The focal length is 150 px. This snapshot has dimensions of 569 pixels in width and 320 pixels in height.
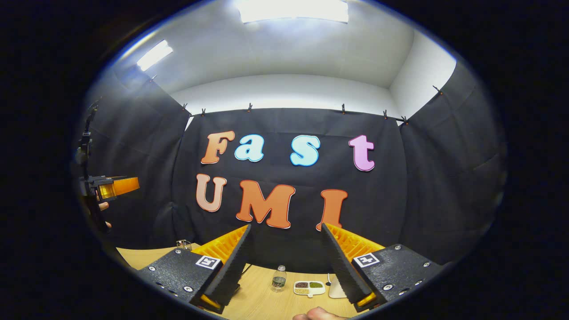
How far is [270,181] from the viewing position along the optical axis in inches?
35.36

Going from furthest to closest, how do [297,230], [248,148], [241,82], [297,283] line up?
[241,82], [248,148], [297,230], [297,283]

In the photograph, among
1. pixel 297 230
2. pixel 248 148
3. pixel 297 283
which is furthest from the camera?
pixel 248 148

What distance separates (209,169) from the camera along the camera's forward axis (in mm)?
1012

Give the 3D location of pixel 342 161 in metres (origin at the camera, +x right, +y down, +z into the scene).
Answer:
(0.393, -0.091, 0.855)

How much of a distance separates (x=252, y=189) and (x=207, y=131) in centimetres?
75.6

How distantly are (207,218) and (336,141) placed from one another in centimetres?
107.5

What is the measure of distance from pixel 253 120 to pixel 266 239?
990 millimetres

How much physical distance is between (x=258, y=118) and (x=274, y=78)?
182.5 cm

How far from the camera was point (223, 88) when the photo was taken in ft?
6.930

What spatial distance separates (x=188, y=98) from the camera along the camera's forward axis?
210.2 centimetres

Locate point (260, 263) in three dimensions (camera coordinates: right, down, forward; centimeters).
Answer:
(-11.9, 62.2, 73.1)

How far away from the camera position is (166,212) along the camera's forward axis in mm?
878

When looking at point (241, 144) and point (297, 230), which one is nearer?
point (297, 230)

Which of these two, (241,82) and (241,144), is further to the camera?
(241,82)

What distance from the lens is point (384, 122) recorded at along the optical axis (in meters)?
0.881

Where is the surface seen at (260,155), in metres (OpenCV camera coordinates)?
(-0.134, -0.143, 0.979)

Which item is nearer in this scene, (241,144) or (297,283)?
(297,283)

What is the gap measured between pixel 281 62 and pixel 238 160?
7.390ft

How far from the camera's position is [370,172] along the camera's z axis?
2.613ft

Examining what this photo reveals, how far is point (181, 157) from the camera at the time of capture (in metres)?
1.049

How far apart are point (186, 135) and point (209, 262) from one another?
1.416m

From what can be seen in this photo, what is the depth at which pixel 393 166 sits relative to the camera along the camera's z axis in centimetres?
76.8
